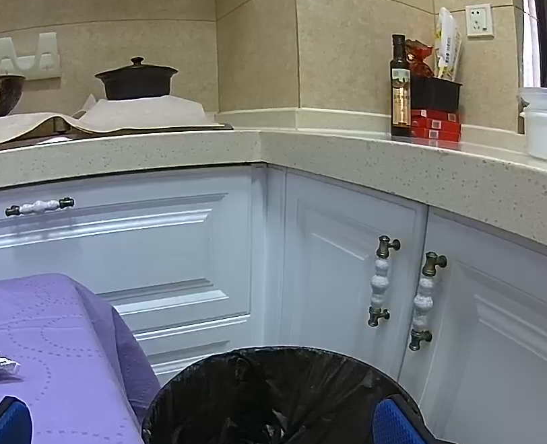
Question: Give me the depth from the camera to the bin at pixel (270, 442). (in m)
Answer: 0.468 m.

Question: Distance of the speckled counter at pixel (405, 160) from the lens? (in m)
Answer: 0.435 m.

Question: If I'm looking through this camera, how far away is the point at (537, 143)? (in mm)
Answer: 573 mm.

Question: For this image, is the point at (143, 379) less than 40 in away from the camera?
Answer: Yes.

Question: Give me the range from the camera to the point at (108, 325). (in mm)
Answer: 541 mm.

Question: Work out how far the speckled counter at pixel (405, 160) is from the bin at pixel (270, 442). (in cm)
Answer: 37.3 cm.

